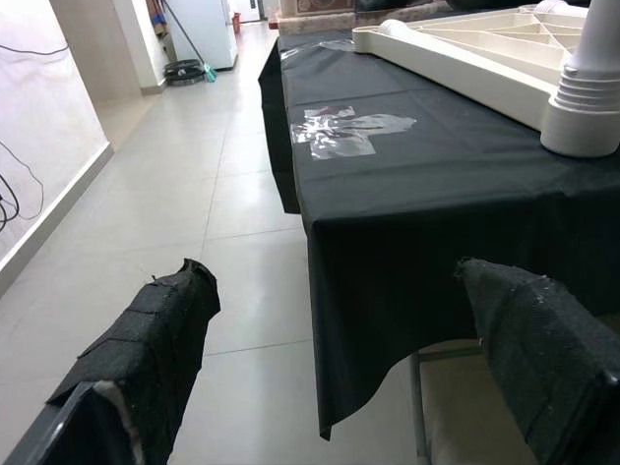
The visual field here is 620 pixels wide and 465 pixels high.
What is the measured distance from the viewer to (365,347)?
10.95 inches

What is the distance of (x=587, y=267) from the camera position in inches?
10.88

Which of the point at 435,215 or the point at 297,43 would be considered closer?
the point at 435,215

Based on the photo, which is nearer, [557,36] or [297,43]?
[557,36]

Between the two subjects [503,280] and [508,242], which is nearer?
[503,280]

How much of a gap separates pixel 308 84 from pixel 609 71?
0.392 m

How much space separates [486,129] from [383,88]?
0.613 feet

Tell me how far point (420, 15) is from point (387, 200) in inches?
47.00

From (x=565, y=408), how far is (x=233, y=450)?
976mm

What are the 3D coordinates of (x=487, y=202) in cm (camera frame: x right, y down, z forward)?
(12.2, -2.1, 27.3)

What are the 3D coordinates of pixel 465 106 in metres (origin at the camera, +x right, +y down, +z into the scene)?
(0.173, -0.139, 0.442)

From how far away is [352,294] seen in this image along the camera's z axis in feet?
0.898

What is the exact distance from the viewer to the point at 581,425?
2.44 inches

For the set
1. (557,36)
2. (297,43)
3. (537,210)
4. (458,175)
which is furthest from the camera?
(297,43)

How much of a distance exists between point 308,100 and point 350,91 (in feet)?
0.199

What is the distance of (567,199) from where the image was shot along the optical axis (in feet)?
0.880

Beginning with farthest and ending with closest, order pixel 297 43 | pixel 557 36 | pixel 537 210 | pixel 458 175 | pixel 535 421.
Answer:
pixel 297 43 > pixel 557 36 > pixel 458 175 > pixel 537 210 > pixel 535 421

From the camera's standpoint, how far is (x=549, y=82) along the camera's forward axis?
1.278 feet

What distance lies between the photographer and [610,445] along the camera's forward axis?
6.1cm

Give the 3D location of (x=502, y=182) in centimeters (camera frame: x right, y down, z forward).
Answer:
(14.2, -3.7, 29.4)

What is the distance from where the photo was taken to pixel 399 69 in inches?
24.18

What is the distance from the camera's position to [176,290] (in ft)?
0.281

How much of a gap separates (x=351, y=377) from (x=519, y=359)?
7.92 inches
